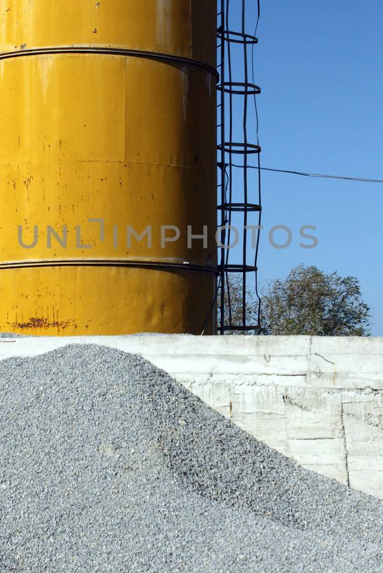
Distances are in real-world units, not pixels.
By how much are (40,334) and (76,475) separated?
10.2ft

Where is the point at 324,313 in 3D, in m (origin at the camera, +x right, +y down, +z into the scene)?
(2.55, 0.52, 19.02)

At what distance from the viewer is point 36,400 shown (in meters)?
7.79

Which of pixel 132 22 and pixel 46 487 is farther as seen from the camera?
pixel 132 22

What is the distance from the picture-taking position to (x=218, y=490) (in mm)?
6954

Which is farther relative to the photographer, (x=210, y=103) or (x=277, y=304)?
(x=277, y=304)

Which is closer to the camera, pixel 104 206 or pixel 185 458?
pixel 185 458

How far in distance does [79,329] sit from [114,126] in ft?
6.70

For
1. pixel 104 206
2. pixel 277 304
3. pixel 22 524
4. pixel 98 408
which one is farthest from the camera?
pixel 277 304

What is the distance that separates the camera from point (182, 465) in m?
7.07

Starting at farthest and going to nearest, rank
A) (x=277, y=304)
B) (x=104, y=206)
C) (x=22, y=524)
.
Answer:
1. (x=277, y=304)
2. (x=104, y=206)
3. (x=22, y=524)

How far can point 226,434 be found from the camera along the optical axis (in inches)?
298

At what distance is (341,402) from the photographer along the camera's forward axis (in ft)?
25.0

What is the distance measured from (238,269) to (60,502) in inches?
203

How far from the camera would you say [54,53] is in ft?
32.0

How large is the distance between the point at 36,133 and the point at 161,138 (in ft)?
4.12

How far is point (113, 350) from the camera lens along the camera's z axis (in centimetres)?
815

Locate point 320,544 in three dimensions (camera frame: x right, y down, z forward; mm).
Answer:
(805, 1613, 6292)

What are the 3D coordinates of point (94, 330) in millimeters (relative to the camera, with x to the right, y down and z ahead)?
(-955, 432, 9664)

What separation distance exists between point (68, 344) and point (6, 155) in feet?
8.30

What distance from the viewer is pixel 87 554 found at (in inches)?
237

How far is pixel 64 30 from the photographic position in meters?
9.74

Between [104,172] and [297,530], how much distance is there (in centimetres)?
447
